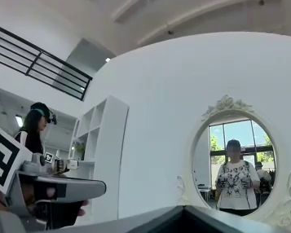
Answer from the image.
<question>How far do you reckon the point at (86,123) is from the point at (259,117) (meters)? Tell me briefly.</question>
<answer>Straight line: 1.88 m.</answer>
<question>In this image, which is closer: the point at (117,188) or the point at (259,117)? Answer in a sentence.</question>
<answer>The point at (259,117) is closest.</answer>
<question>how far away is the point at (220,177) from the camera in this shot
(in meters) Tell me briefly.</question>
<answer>Depth: 0.48 m.</answer>
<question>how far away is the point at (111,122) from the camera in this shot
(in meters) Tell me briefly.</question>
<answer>Looks like 1.23 m.</answer>
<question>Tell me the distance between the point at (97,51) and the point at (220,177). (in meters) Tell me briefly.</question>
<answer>About 5.23 m, straight-line.</answer>
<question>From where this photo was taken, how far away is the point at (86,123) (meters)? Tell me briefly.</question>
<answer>Around 1.73 m.</answer>
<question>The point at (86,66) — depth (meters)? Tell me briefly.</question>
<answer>Looks like 4.32 m.</answer>
